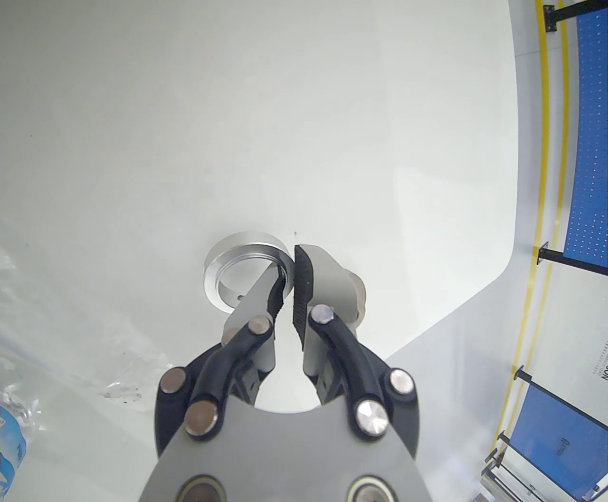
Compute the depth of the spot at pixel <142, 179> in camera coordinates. 11.2 cm.
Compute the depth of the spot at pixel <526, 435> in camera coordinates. 204.9 cm.
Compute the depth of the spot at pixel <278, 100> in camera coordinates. 12.3 cm.
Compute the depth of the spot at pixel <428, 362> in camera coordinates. 134.1 cm.
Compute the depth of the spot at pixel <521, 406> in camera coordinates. 202.5 cm.
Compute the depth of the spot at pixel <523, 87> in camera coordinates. 97.4 cm.
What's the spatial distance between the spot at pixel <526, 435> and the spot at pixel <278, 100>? 365.4 cm.
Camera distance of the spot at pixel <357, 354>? 7.2 cm.
